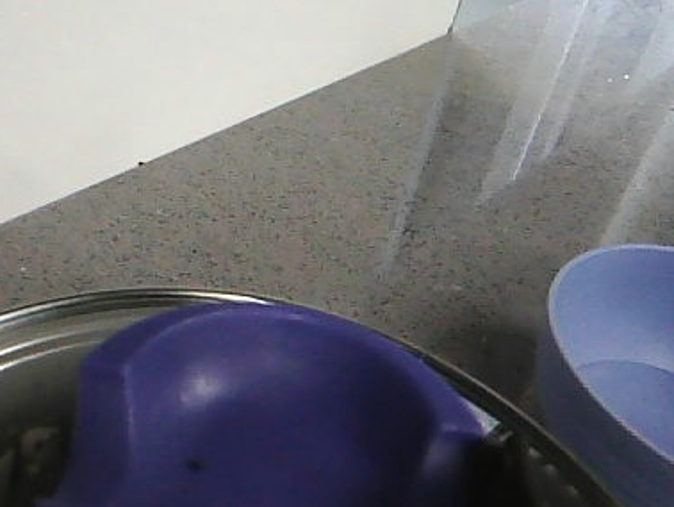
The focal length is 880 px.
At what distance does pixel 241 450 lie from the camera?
12.4 centimetres

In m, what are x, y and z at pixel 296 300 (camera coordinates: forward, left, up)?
(0.433, 0.020, -0.023)

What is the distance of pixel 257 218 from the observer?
477 millimetres

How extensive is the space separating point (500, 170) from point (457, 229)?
8.5 cm

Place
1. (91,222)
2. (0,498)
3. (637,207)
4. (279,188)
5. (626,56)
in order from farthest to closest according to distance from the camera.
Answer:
(626,56)
(637,207)
(279,188)
(91,222)
(0,498)

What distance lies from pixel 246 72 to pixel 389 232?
13.9cm

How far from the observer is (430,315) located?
0.449 metres

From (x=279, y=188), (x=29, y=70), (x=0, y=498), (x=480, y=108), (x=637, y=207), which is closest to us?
(x=0, y=498)

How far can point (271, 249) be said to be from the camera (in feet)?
1.508

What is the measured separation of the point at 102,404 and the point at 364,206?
1.319 ft

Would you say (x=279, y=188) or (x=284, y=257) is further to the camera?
(x=279, y=188)

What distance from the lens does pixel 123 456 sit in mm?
110

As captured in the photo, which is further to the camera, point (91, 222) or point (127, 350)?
point (91, 222)

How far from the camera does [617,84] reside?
0.732 meters

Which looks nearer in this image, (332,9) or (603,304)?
(603,304)

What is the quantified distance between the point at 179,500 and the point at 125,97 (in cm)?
37.4

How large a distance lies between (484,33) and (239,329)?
0.670 metres

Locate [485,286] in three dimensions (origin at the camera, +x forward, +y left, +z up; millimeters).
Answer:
(479, -80, -18)

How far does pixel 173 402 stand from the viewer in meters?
0.123

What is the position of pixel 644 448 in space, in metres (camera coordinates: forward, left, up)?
(0.310, -0.104, -0.066)

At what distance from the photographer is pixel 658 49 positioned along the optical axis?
2.660 feet

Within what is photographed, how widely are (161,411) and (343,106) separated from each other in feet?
1.624

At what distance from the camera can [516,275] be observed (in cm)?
49.3
